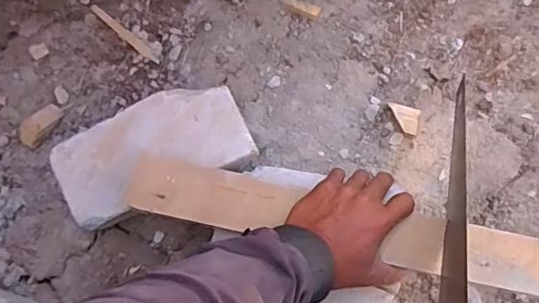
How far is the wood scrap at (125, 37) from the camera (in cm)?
69.4
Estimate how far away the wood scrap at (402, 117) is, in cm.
65.9
